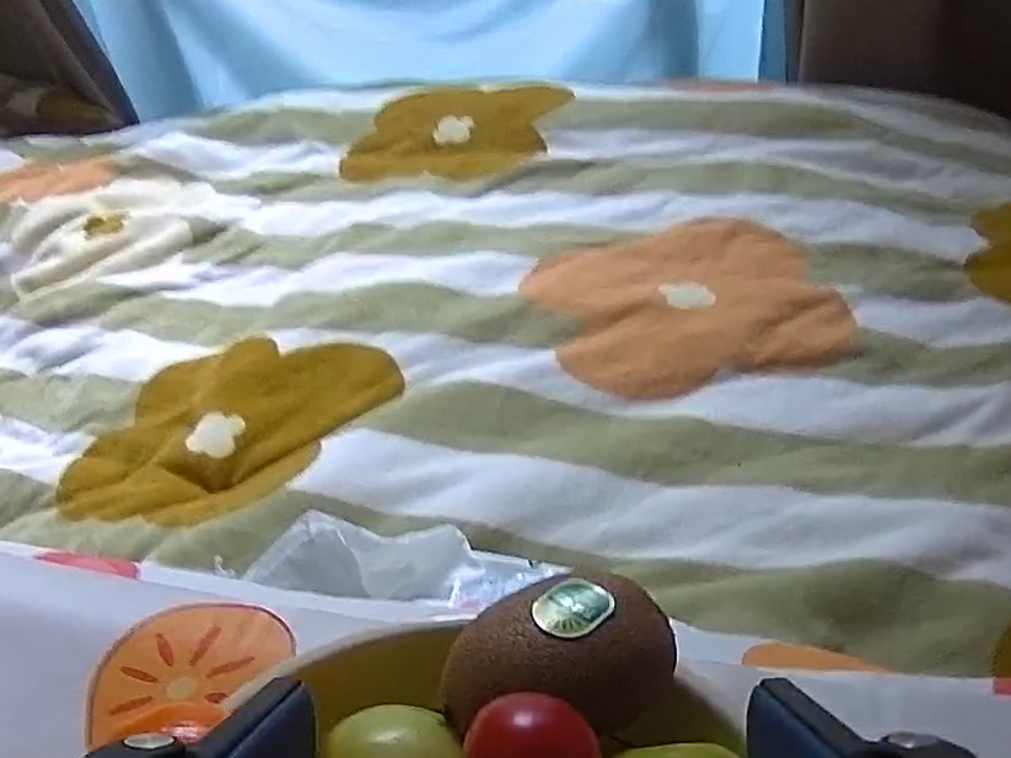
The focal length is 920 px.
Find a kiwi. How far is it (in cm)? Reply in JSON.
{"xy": [603, 656], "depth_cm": 23.1}
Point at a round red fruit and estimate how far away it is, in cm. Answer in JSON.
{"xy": [527, 745], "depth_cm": 20.1}
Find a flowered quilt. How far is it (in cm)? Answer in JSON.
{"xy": [834, 367], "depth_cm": 70.4}
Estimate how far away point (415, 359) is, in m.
0.76
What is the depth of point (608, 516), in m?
0.61
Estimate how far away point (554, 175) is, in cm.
97.9
